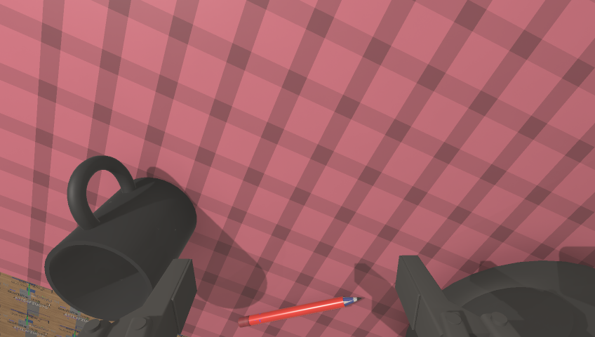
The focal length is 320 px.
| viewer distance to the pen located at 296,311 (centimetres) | 31 |
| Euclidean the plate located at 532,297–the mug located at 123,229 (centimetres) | 34 |
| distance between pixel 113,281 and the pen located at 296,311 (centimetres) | 16 |
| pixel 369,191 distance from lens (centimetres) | 25 |
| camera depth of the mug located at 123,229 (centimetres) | 21 |
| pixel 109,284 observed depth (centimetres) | 24 |
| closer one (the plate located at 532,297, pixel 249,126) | pixel 249,126 |
